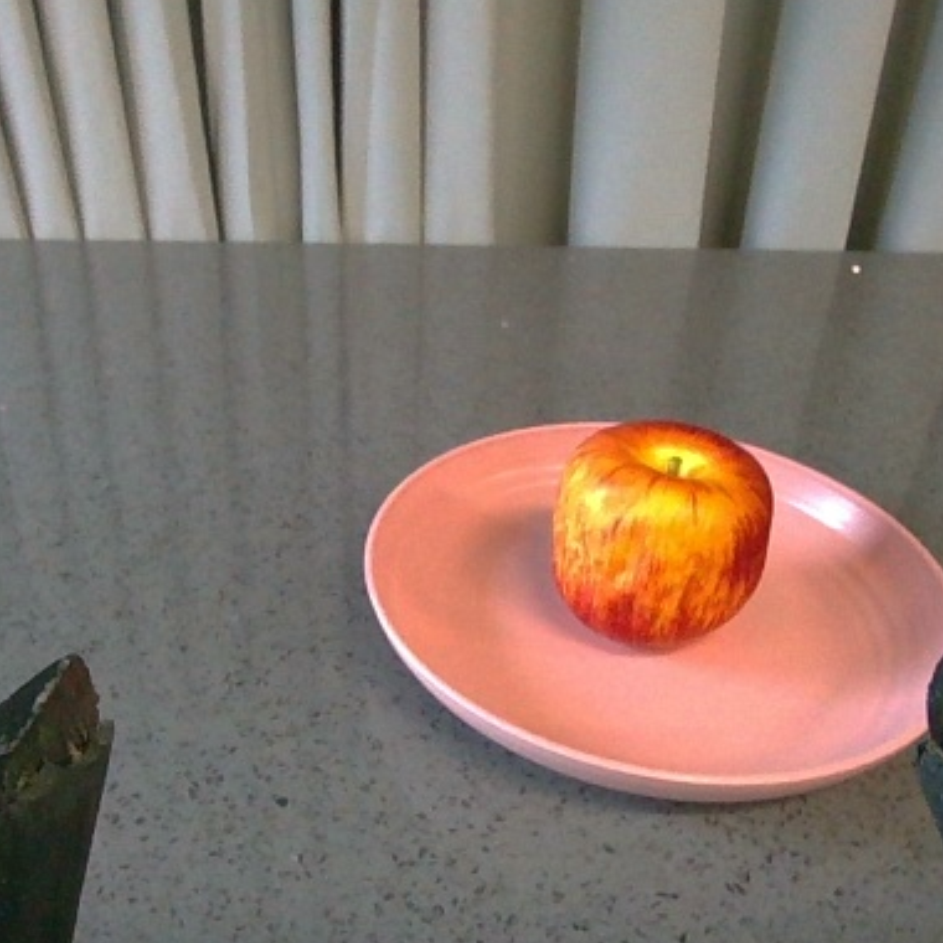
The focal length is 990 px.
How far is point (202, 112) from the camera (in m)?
0.677
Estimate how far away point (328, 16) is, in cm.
63.9
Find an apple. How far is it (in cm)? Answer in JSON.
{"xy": [661, 532], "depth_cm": 29.1}
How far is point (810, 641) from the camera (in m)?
0.330
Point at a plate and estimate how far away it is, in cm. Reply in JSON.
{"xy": [472, 594], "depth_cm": 34.9}
